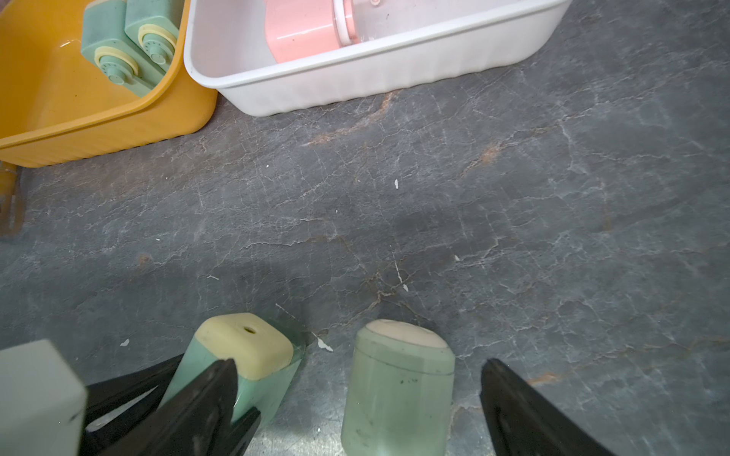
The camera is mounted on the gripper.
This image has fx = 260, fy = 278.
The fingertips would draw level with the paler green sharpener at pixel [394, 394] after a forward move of 1.3 centimetres.
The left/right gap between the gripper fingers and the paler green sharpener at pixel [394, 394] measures 1.7 centimetres right.
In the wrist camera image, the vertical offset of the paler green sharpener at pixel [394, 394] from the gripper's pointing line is 3.3 centimetres down.
